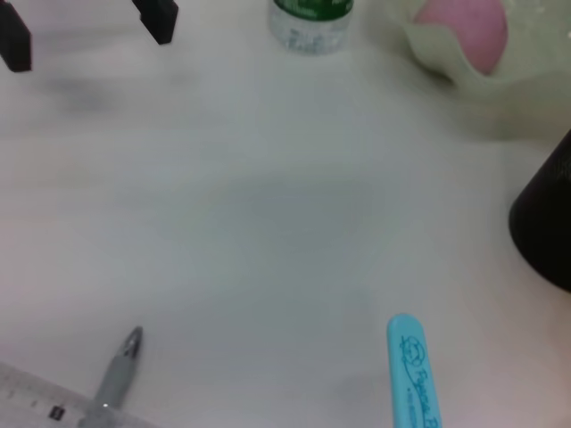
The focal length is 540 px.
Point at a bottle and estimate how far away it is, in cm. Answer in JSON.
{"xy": [310, 27], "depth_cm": 36.7}
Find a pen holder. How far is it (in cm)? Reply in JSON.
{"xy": [540, 216], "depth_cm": 29.2}
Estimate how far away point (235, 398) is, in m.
0.246
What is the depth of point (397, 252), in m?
0.303
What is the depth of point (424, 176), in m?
0.338
